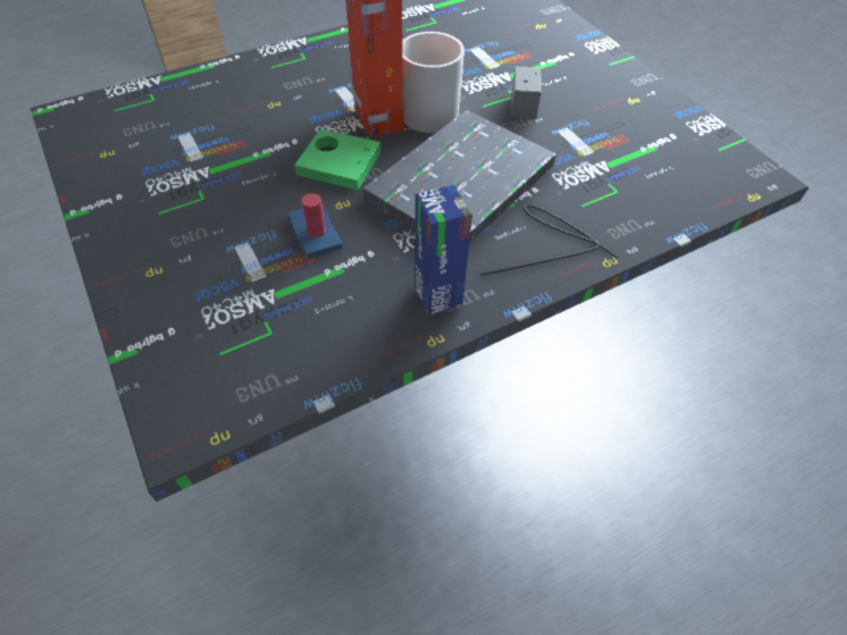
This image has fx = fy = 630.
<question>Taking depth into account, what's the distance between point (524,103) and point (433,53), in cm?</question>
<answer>roughly 15.8 centimetres</answer>
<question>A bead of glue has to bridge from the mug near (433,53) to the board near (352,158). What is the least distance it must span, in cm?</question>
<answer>roughly 7.3 centimetres</answer>
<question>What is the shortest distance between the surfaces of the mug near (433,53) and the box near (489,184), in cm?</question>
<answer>roughly 0.8 centimetres</answer>
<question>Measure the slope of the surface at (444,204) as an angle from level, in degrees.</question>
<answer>roughly 0°</answer>
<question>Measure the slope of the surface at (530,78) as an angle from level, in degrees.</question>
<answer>roughly 0°</answer>
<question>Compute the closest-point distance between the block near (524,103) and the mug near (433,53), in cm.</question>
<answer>roughly 8.2 centimetres</answer>
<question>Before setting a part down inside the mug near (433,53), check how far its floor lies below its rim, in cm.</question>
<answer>roughly 10.3 centimetres</answer>
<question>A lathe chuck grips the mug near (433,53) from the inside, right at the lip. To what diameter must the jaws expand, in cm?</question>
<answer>roughly 8.6 centimetres</answer>
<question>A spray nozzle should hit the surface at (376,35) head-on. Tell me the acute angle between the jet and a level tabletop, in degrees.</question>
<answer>roughly 0°</answer>
